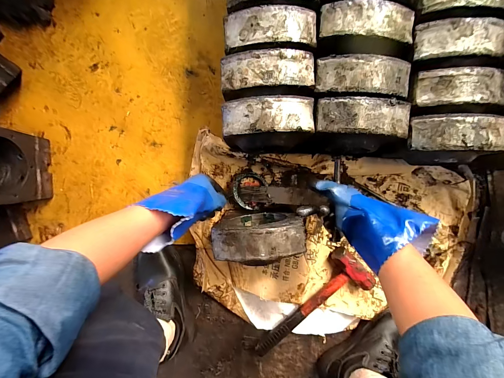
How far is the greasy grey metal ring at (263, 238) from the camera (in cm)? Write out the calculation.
Edge pixels: (210, 237), (305, 240)
Actual span ≈ 19.7 cm
Apparent span = √((305 − 210)² + (240 − 237)²) = 95 px
Focal length ≈ 240 px
Distance from the camera = focal length × actual span / apparent span = 240 × 19.7 / 95 = 49.8 cm
